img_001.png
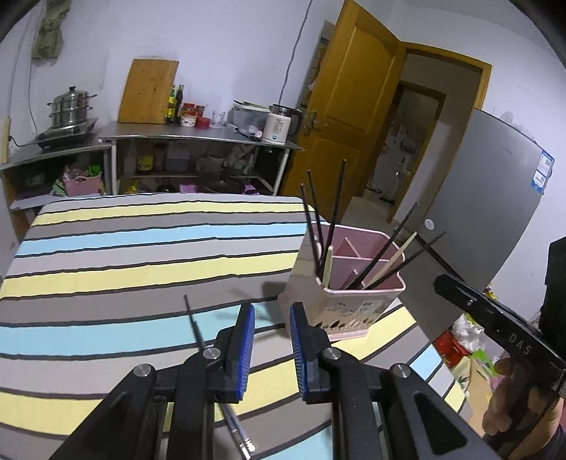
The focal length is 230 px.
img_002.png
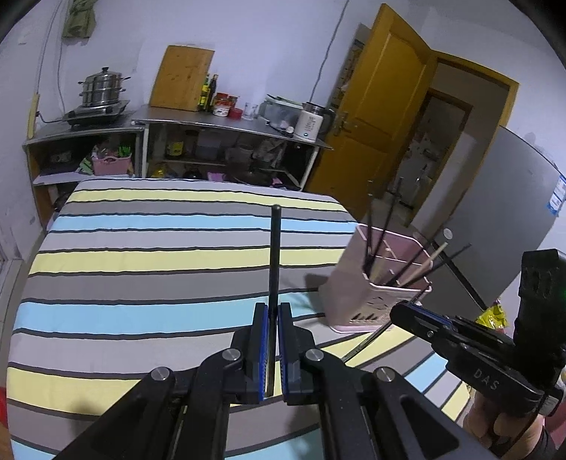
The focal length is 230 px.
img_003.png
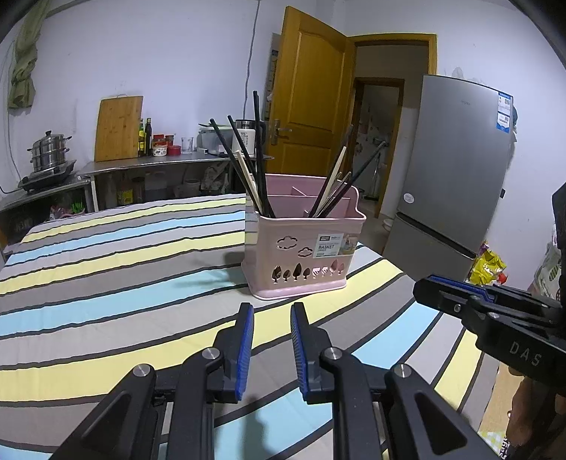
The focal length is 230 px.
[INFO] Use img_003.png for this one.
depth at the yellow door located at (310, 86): 150 centimeters
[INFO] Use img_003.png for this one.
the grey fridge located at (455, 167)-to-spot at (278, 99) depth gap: 61 centimeters
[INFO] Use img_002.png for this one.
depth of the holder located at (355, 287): 29 centimeters
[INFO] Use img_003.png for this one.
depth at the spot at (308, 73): 143 centimeters
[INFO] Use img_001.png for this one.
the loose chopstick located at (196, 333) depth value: 26 centimeters
